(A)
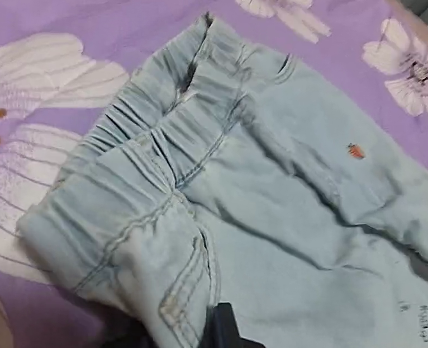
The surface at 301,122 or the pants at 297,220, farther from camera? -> surface at 301,122
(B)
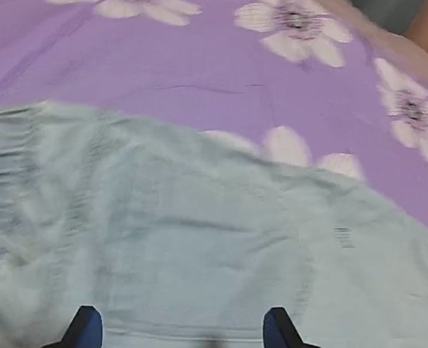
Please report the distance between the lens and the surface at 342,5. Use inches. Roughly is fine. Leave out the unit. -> 38
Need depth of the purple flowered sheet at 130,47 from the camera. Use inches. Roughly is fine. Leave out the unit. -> 14
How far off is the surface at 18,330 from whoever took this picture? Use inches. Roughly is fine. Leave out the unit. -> 5
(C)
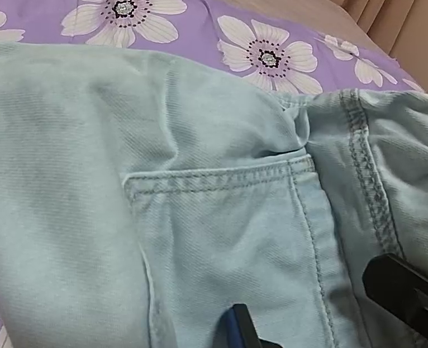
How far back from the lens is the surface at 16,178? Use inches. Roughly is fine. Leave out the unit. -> 3
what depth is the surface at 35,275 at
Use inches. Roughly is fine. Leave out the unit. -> 3
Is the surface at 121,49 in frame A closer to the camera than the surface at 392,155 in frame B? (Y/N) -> Y
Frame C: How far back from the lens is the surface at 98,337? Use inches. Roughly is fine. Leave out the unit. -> 3
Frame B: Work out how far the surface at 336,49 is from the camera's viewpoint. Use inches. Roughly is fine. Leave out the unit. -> 23
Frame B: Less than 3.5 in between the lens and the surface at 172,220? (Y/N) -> N
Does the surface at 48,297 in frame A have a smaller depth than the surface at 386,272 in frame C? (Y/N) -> Y
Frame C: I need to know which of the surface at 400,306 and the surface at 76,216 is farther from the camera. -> surface at 400,306
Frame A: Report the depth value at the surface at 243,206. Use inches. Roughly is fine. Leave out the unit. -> 7
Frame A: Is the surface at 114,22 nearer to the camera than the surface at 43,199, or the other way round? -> surface at 43,199
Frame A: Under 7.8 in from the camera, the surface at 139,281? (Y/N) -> Y
